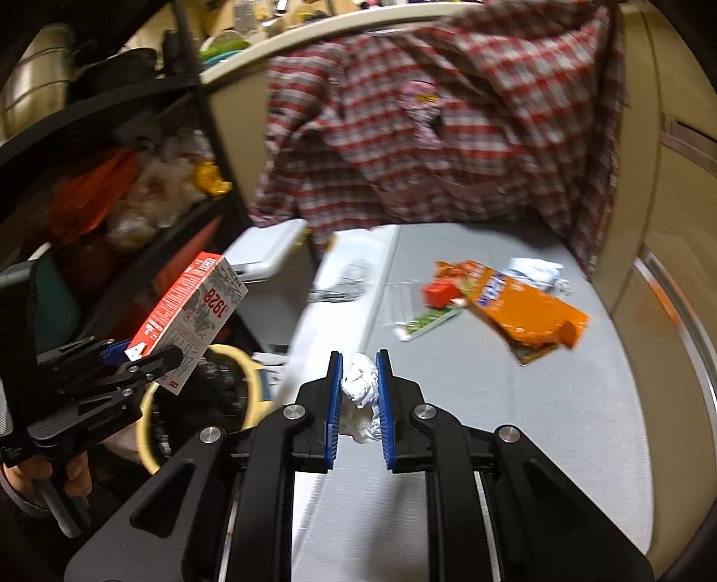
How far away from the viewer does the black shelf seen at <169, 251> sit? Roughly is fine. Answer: 48 centimetres
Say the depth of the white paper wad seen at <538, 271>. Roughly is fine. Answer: 37 centimetres
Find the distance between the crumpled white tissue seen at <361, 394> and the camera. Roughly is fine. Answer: 11 centimetres
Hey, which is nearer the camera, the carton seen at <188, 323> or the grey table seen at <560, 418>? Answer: the carton
